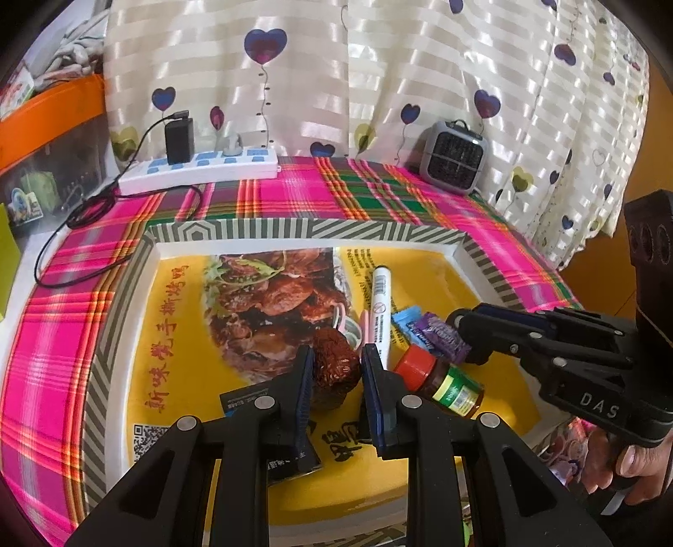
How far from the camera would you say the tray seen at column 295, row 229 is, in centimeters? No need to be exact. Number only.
22
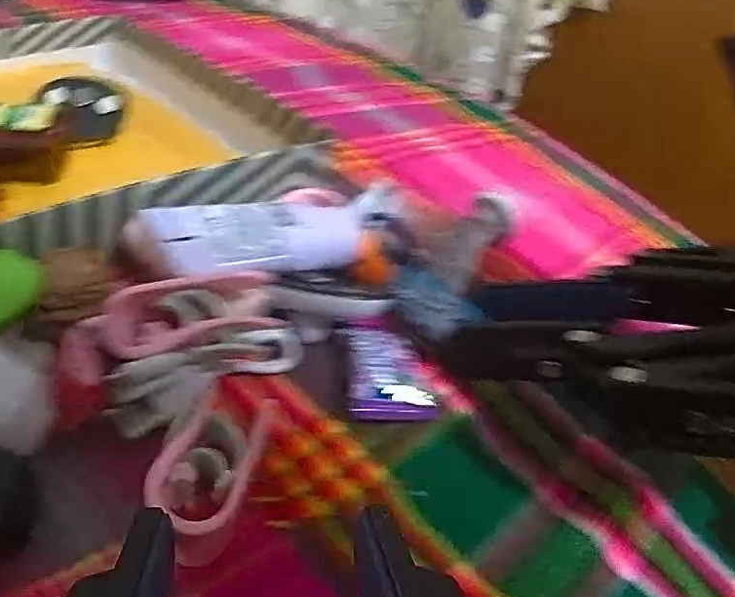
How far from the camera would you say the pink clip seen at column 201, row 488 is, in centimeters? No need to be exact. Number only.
14
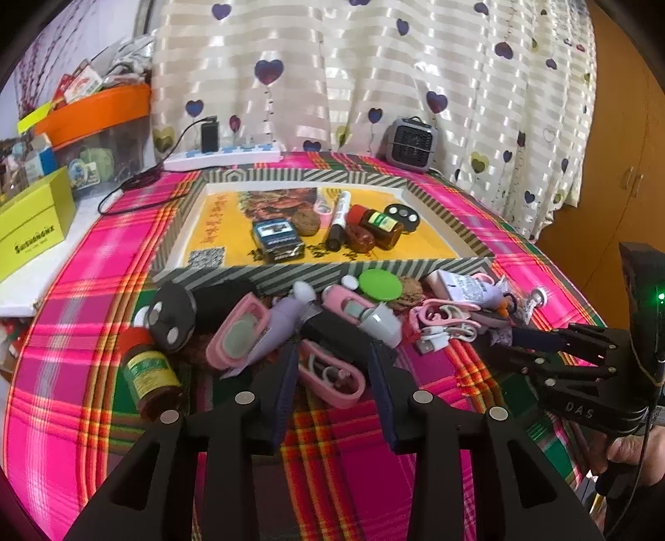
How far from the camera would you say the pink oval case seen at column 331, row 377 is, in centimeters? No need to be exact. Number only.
14
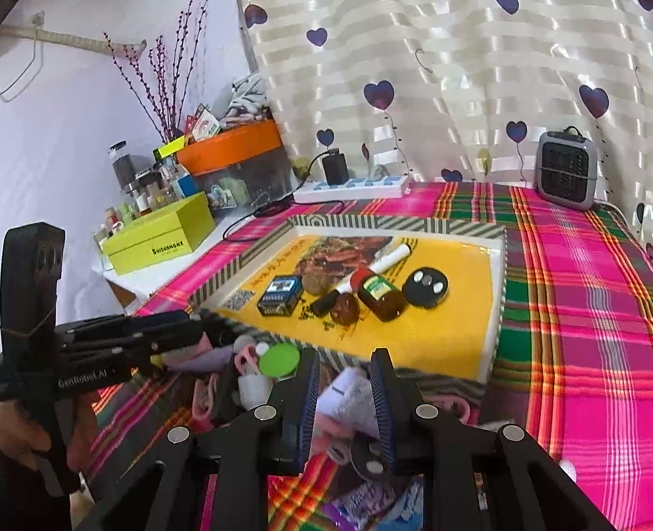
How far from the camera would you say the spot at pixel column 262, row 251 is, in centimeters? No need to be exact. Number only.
42
